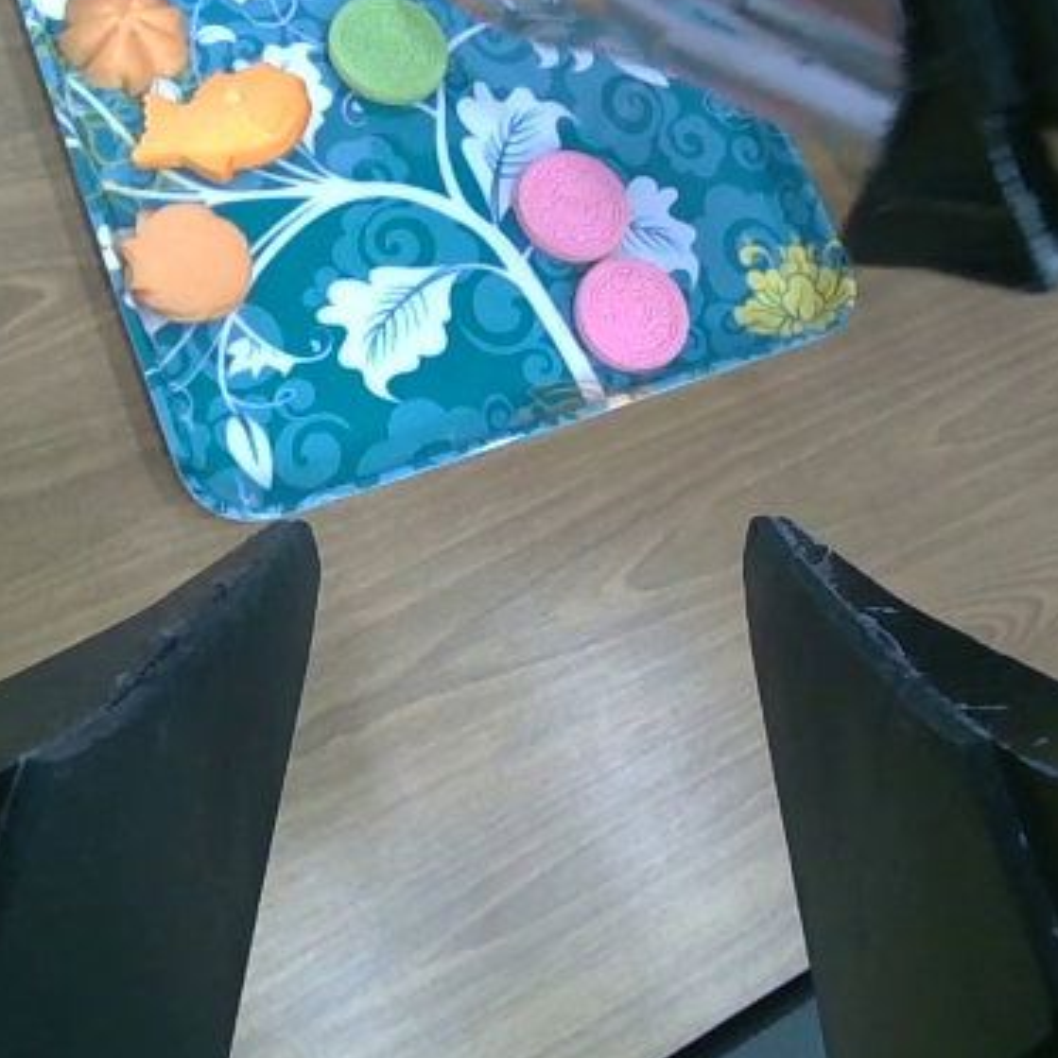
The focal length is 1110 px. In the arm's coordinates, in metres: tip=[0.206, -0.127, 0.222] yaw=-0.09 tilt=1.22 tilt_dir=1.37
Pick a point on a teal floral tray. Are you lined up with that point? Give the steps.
Teal floral tray: at (401, 341)
Spot straight below the gripper: (329, 681)
Gap right in the picture ≈ 0.018 m
Gap up in the picture ≈ 0.113 m
Picture right, in the arm's axes = (cos(yaw), sin(yaw)) = (cos(-0.09), sin(-0.09)) = (0.996, -0.090)
Picture up, in the arm's axes = (-sin(yaw), cos(yaw)) = (0.090, 0.996)
Move = gap right * picture right + gap up * picture up = 0.018 * (0.996, -0.090) + 0.113 * (0.090, 0.996) = (0.028, 0.111) m
Goal = tip + move = (0.206, -0.127) + (0.028, 0.111) = (0.234, -0.016) m
Length of the move = sqrt(0.028^2 + 0.111^2) = 0.114 m
Lined up (within 0.02 m)? 0.114 >= 0.02, so no
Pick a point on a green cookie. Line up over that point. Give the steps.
Green cookie: at (390, 49)
Spot straight below the gripper: (329, 681)
Gap right in the picture ≈ 0.008 m
Gap up in the picture ≈ 0.224 m
Picture right, in the arm's axes = (cos(yaw), sin(yaw)) = (cos(-0.09), sin(-0.09)) = (0.996, -0.090)
Picture up, in the arm's axes = (-sin(yaw), cos(yaw)) = (0.090, 0.996)
Move = gap right * picture right + gap up * picture up = 0.008 * (0.996, -0.090) + 0.224 * (0.090, 0.996) = (0.028, 0.222) m
Goal = tip + move = (0.206, -0.127) + (0.028, 0.222) = (0.234, 0.095) m
Length of the move = sqrt(0.028^2 + 0.222^2) = 0.224 m
Lined up before the move (within 0.02 m)? 0.224 >= 0.02, so no
